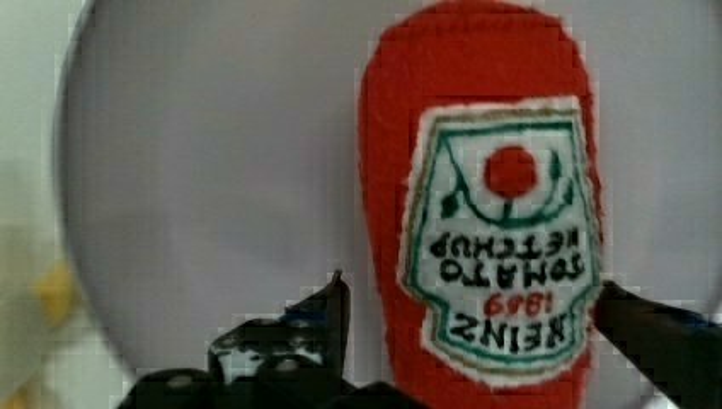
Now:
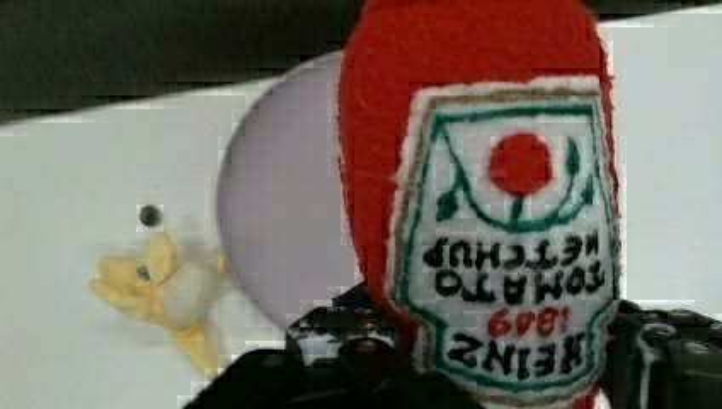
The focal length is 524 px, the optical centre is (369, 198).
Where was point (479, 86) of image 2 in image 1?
moved
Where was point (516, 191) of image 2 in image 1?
moved
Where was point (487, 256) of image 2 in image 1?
moved
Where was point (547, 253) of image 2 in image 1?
moved
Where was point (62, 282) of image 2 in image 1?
out of view
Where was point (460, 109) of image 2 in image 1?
moved
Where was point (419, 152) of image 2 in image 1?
moved
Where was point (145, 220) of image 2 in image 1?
out of view
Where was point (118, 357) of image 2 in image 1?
out of view
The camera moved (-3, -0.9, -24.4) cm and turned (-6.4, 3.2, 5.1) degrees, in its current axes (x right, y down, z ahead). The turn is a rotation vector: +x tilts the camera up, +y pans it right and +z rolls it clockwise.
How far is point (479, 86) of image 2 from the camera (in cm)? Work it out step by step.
Same point in image 1: it moved, so can't triangulate
Depth ≈ 11.7 cm
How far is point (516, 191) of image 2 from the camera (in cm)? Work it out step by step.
Same point in image 1: it moved, so can't triangulate
Depth ≈ 11.8 cm
